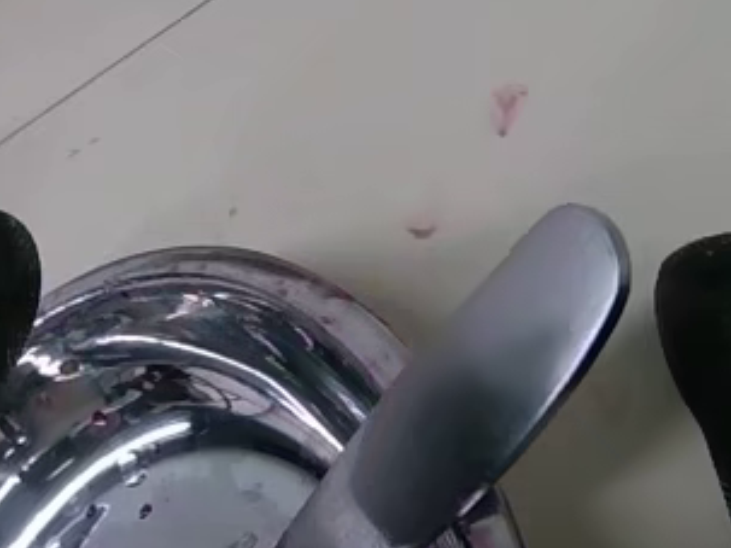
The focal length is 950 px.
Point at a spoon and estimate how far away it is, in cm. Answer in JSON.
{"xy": [454, 421], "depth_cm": 7.7}
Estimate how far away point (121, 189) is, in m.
0.207
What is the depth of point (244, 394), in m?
0.132
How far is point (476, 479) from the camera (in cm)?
7.5
